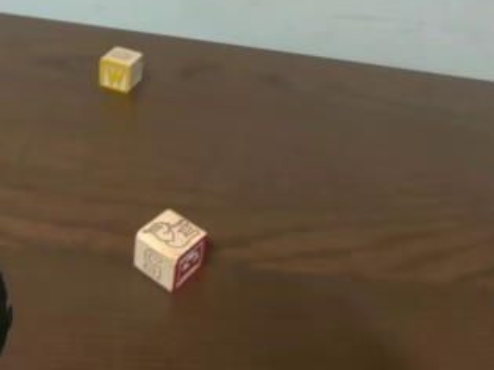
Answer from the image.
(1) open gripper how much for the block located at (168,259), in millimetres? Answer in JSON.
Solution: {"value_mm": 42}
